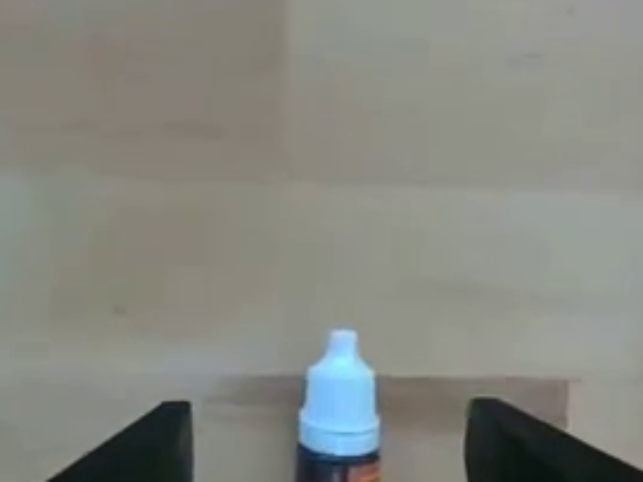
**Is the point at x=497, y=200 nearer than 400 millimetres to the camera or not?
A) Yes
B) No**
A

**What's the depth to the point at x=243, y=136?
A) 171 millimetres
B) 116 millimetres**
A

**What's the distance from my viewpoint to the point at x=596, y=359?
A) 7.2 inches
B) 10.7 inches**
A

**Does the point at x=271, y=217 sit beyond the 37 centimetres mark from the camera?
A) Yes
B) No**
B

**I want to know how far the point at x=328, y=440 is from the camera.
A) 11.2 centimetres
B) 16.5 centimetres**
B

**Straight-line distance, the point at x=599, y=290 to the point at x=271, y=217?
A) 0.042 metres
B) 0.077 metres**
B

